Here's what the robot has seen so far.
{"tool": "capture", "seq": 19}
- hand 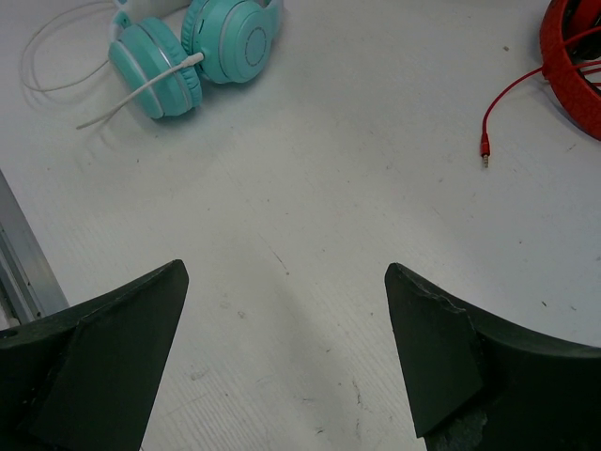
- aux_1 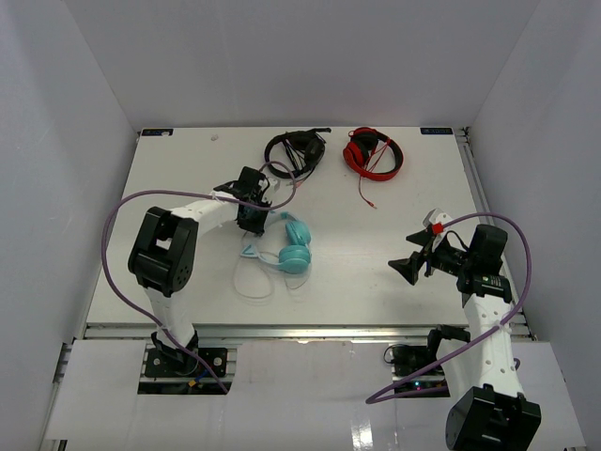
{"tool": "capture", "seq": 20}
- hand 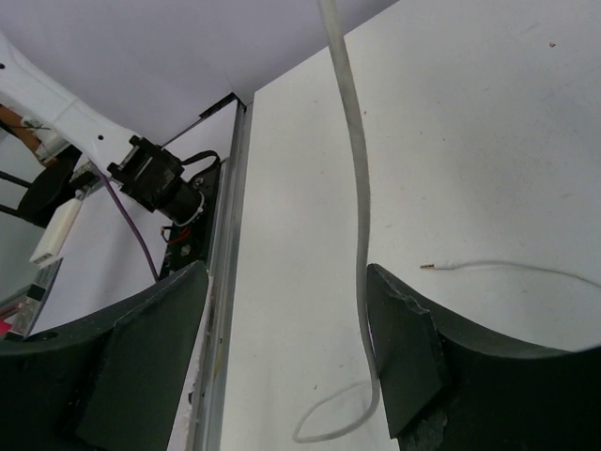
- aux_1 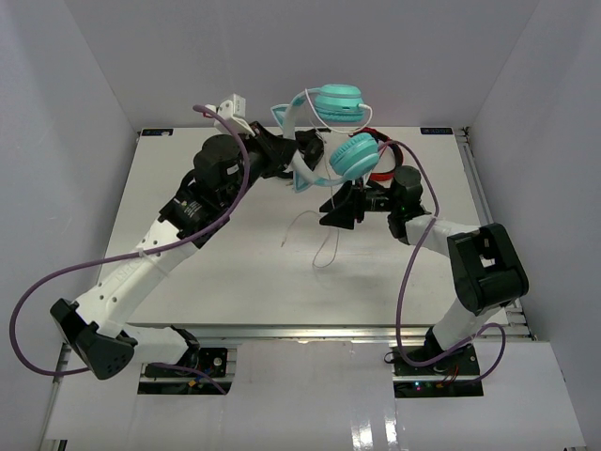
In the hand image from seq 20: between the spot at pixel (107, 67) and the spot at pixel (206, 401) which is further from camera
The spot at pixel (107, 67)
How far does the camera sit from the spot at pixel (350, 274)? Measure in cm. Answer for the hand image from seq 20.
37.2 cm
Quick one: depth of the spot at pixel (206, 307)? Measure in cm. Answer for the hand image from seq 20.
47.0 cm
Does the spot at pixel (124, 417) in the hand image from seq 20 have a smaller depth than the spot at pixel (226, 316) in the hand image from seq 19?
Yes
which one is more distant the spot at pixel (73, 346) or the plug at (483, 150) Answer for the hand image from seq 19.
The plug at (483, 150)
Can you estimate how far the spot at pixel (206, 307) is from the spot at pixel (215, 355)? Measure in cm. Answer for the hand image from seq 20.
7.1 cm
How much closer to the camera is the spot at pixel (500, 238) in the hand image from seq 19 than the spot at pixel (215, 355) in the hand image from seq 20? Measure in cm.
11.5 cm
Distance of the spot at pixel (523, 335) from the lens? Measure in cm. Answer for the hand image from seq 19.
7.8 cm
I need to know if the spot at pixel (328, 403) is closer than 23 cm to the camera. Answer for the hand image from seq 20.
No
